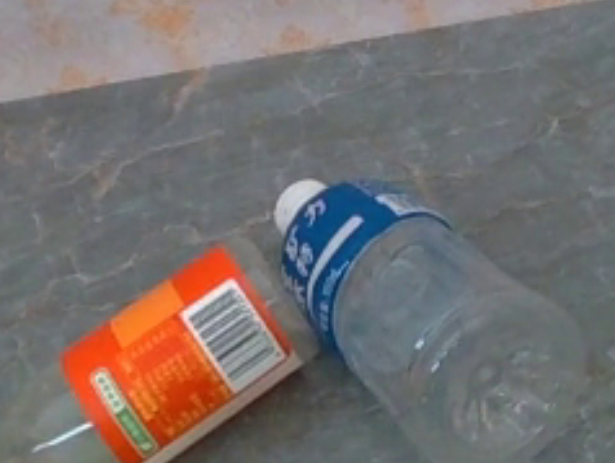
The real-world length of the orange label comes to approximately 0.074 meters.
